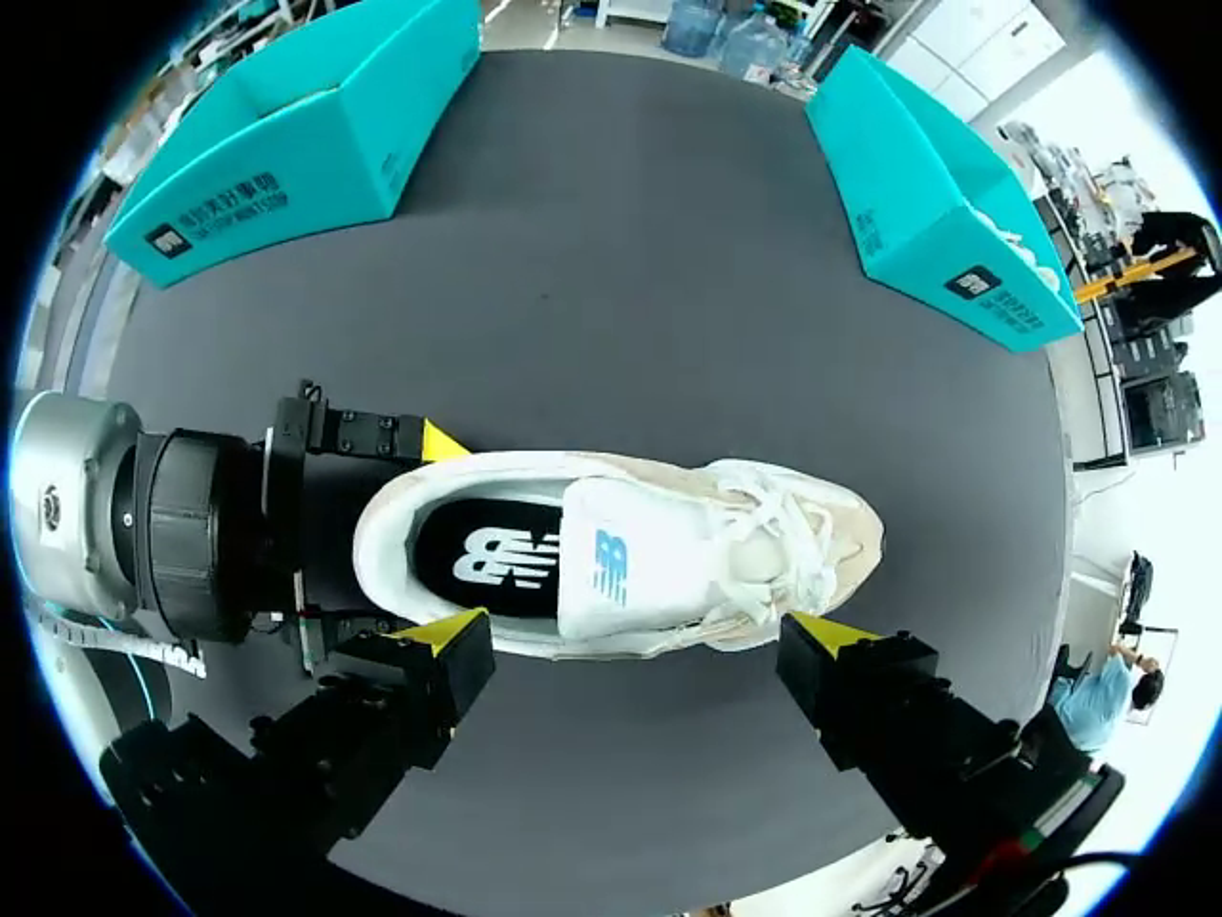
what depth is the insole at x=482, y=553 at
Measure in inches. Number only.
7

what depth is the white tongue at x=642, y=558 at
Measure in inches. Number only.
6

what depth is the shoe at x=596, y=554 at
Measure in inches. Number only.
6

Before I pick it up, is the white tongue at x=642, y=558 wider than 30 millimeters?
Yes.

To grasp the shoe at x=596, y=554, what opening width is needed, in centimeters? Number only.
8

